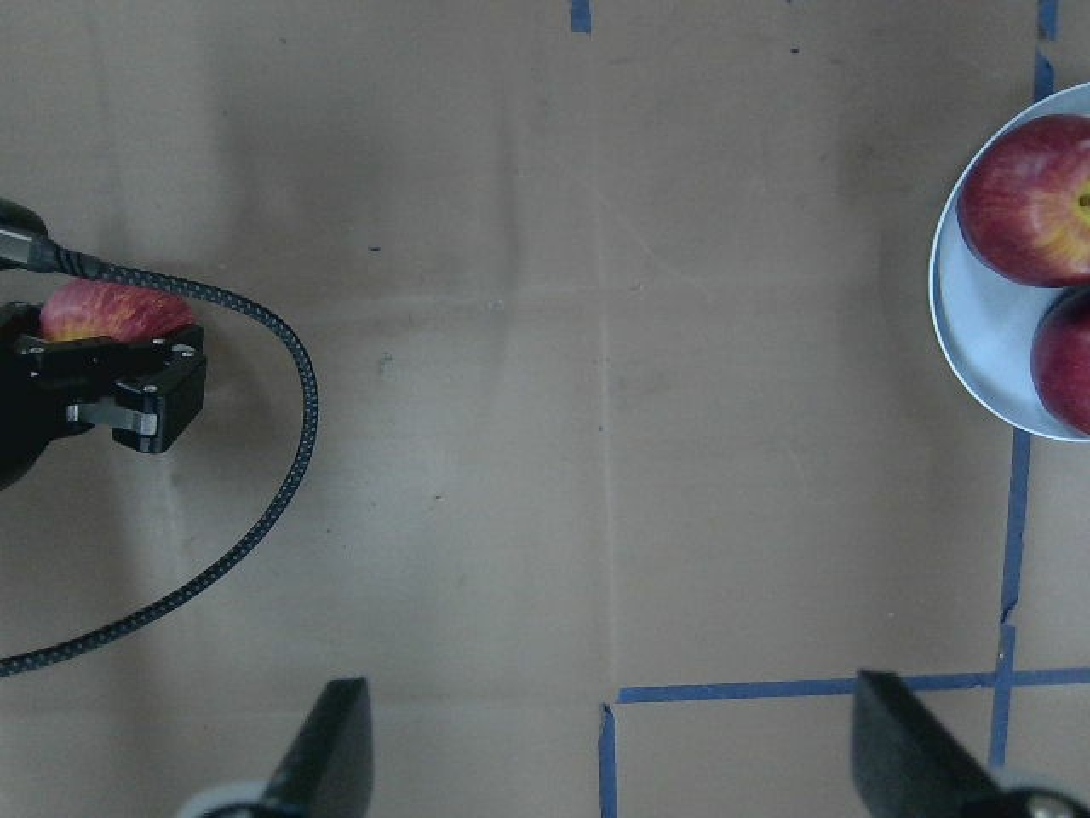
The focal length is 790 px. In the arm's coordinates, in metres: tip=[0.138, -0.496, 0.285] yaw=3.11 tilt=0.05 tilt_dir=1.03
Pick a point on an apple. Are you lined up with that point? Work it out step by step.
Apple: pixel (1024, 203)
Where the gripper would land: (584, 444)
Gap right in the image: about 0.194 m
Gap up in the image: about 0.118 m
Image right, in the arm's axes = (cos(yaw), sin(yaw)) = (cos(3.11), sin(3.11)) = (-1.000, 0.032)
Image up, in the arm's axes = (-sin(yaw), cos(yaw)) = (-0.032, -1.000)
Move = gap right * image right + gap up * image up = 0.194 * (-1.000, 0.032) + 0.118 * (-0.032, -1.000) = (-0.198, -0.112) m
Goal = tip + move = (0.138, -0.496) + (-0.198, -0.112) = (-0.060, -0.608) m
Length of the move = sqrt((-0.198)^2 + (-0.112)^2) = 0.227 m
Lined up (within 0.02 m)? 0.227 >= 0.02, so no
